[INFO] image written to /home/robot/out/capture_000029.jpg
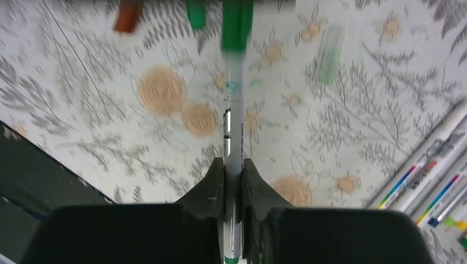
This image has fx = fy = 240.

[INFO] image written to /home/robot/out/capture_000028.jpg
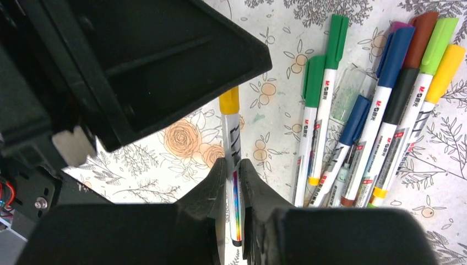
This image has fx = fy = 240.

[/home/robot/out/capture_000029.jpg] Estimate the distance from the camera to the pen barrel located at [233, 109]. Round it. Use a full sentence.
The distance between the lens and the pen barrel located at [233, 109] is 0.13 m.
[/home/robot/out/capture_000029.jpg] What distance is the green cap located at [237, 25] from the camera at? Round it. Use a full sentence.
The camera sees the green cap located at [237, 25] at a depth of 0.09 m.
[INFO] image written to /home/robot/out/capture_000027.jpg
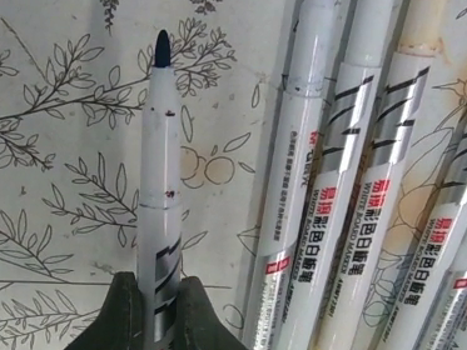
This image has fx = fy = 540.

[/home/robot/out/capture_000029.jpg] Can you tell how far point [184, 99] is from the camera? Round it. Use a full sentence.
From where the picture was taken, point [184, 99] is about 0.20 m away.
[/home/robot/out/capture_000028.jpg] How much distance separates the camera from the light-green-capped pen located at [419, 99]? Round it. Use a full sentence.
In camera coordinates, the light-green-capped pen located at [419, 99] has a depth of 0.17 m.
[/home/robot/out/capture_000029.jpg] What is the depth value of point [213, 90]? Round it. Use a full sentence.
Point [213, 90] is at a depth of 0.20 m.
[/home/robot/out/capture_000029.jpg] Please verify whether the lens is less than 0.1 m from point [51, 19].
no
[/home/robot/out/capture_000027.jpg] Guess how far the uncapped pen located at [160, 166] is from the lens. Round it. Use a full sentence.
The z-distance from the camera to the uncapped pen located at [160, 166] is 0.12 m.
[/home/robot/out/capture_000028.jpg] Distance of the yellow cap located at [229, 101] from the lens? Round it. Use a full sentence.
The distance from the camera to the yellow cap located at [229, 101] comes out to 0.12 m.
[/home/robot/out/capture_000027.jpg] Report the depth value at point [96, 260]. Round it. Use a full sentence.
The distance between the lens and point [96, 260] is 0.15 m.
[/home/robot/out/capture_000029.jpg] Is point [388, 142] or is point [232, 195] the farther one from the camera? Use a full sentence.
Given point [388, 142] and point [232, 195], the farther one from the lens is point [388, 142].
